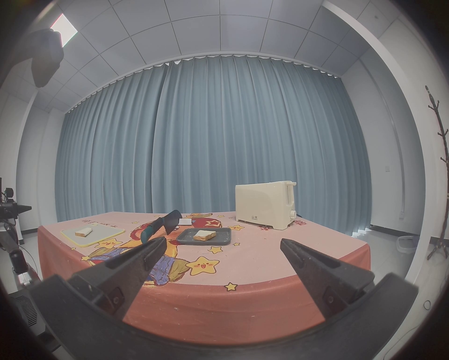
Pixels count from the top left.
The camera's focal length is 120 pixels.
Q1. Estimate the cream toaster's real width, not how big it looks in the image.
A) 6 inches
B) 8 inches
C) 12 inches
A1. A)

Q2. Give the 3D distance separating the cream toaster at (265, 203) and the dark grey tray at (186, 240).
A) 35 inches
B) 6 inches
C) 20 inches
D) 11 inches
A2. D)

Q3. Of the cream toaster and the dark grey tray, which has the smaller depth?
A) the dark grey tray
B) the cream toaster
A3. A)

